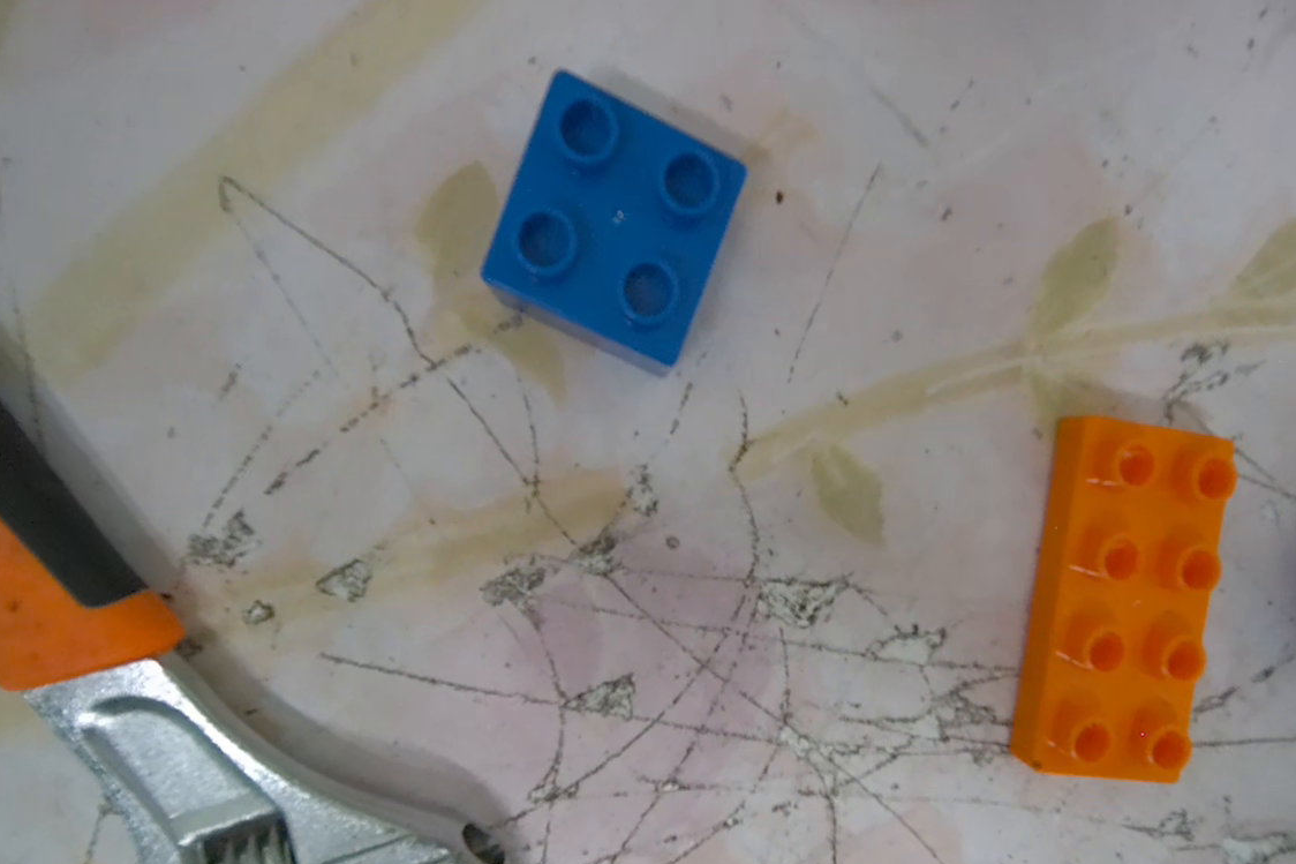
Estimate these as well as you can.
> Hey, how wide's the blue square lego brick at pixel <603, 253>, in centimeters? Digits only.
3.1
